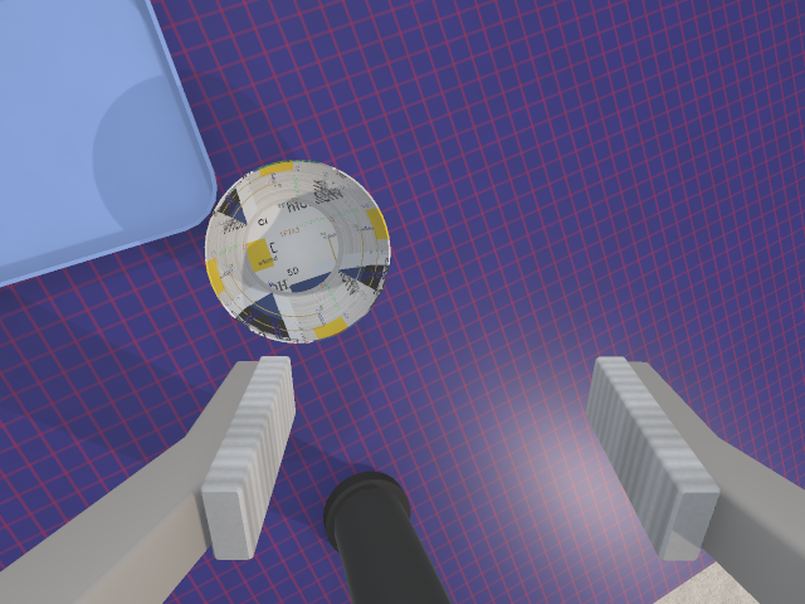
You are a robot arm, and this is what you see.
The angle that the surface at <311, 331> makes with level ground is 75°.
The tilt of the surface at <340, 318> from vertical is 17°.
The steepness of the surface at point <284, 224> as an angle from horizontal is 0°.
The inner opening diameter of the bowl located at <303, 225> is 14.3cm.
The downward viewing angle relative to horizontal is 70°.
